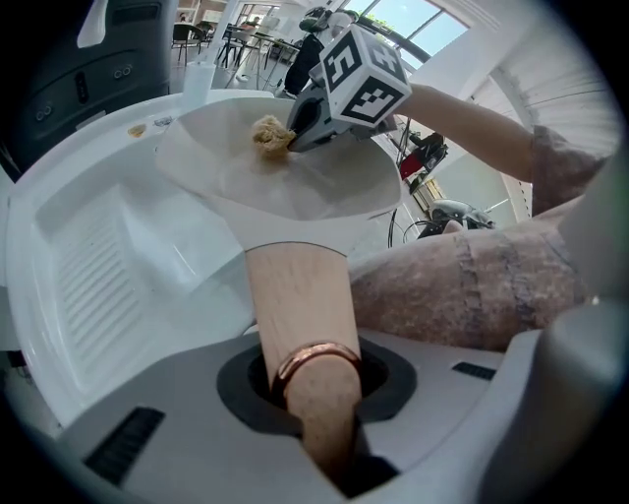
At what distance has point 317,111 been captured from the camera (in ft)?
0.573

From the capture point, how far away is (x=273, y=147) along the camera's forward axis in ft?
0.683

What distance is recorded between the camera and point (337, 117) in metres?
0.121

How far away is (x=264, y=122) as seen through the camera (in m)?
0.181

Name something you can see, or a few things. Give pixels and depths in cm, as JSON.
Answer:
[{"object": "scrubber", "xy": [272, 135], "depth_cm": 19.4}]

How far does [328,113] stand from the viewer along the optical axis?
0.154m

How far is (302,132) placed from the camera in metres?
0.196

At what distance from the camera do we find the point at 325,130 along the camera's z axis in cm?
16.8
